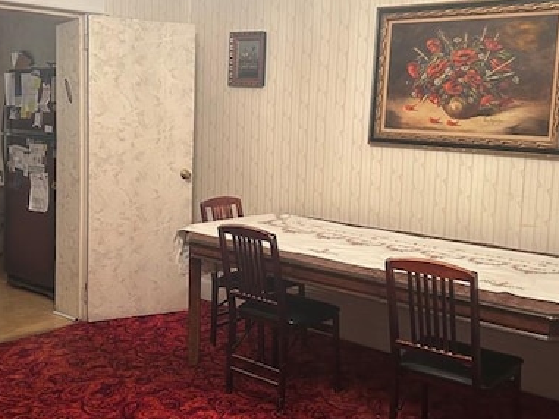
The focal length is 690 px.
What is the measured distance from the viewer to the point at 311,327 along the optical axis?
12.0 feet

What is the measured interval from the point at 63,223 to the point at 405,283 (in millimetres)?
2758

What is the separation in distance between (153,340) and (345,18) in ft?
7.89

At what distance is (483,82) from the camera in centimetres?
388

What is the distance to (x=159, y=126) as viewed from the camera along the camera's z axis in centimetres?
484

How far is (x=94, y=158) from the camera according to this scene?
15.0 feet

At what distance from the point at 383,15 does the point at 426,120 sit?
0.70 meters

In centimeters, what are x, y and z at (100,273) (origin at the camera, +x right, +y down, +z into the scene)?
(-125, 45, 470)

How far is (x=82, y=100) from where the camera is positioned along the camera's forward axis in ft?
14.9

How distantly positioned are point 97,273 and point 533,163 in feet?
9.29

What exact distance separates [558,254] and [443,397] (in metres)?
0.96

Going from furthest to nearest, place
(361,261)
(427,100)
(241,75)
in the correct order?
1. (241,75)
2. (427,100)
3. (361,261)

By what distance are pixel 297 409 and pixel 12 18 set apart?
4.34 m

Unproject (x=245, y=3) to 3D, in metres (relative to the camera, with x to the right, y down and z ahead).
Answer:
(-0.24, -1.48, 4.89)

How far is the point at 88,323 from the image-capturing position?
4691 mm

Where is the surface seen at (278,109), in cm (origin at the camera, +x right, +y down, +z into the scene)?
(-1, -70, 479)

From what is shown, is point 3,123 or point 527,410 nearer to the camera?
point 527,410

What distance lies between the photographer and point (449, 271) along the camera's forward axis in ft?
8.85

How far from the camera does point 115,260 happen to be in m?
4.75

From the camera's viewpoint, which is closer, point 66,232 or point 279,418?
point 279,418

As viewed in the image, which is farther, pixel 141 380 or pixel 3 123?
pixel 3 123

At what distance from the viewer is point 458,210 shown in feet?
13.3

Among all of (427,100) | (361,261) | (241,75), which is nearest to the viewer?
(361,261)
